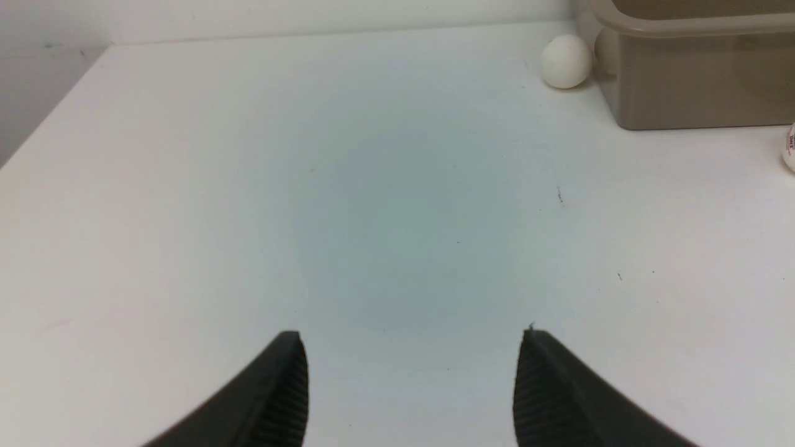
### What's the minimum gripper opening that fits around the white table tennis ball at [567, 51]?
38 mm.

